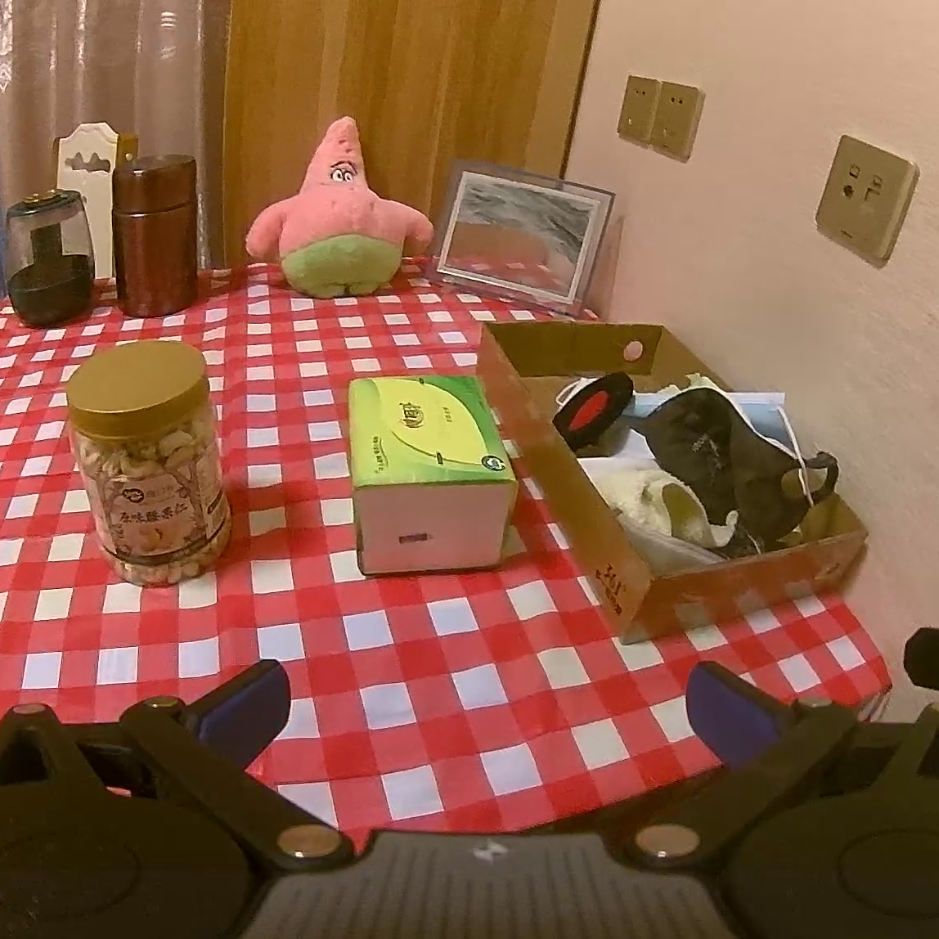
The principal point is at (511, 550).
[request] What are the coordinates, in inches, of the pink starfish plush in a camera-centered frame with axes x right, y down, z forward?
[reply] [-6.9, -12.9, 25.6]
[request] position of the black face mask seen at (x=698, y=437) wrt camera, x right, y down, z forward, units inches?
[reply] [6.1, -2.3, 16.8]
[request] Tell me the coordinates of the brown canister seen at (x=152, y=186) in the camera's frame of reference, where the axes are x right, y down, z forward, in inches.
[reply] [-15.0, -14.9, 21.4]
